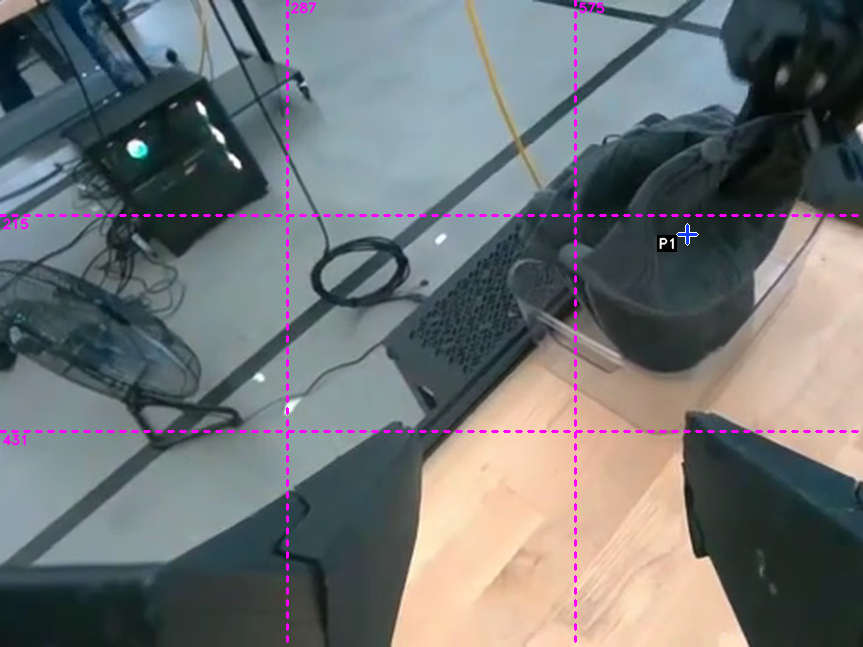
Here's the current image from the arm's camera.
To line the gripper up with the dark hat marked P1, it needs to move twelve centimetres to the right.
